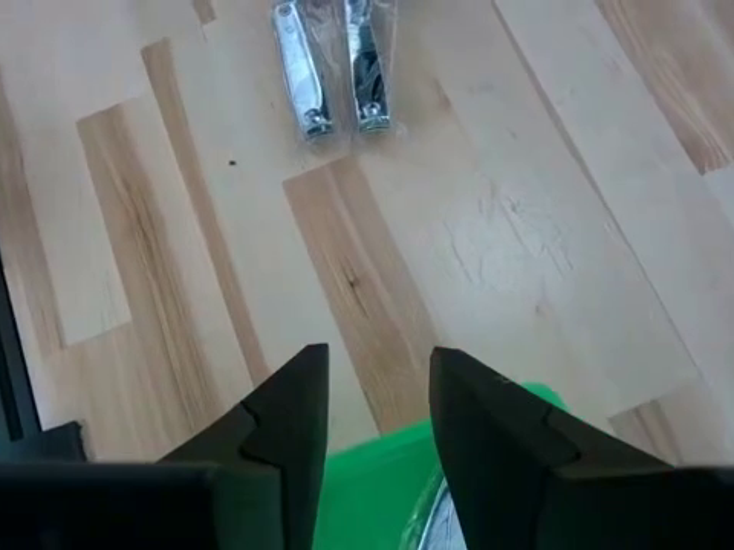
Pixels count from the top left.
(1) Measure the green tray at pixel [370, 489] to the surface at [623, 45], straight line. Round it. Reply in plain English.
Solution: Going straight from the green tray at pixel [370, 489] to the surface at [623, 45] covers 9 inches.
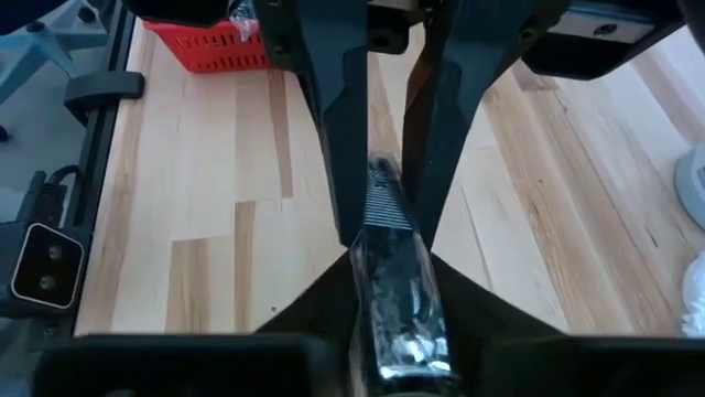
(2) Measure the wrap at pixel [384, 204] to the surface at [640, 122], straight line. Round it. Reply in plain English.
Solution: Going straight from the wrap at pixel [384, 204] to the surface at [640, 122] covers 14 inches.
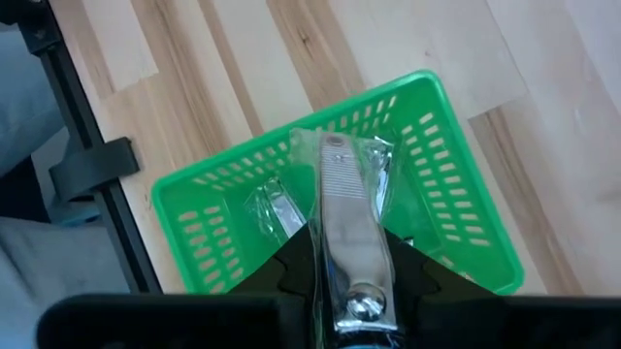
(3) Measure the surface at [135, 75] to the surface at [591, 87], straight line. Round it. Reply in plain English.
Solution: Going straight from the surface at [135, 75] to the surface at [591, 87] covers 12 inches.
